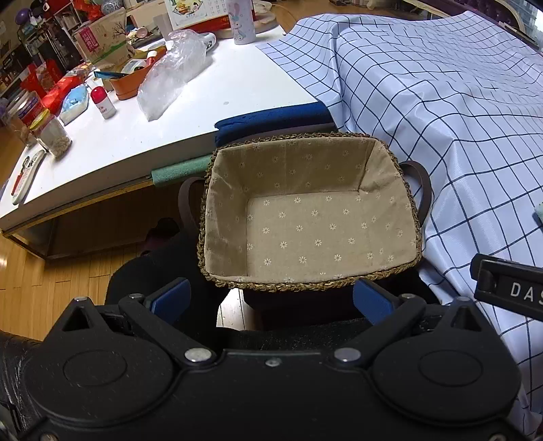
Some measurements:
Can you tell how much farther the camera is from point 147,43 than from point 364,107? In cm, please.
37.9 centimeters
Give me the depth of point 329,112. In cm, please.
37.4 centimeters
From this vantage point, how far off is point 260,123? In cm, please.
38.0 centimeters
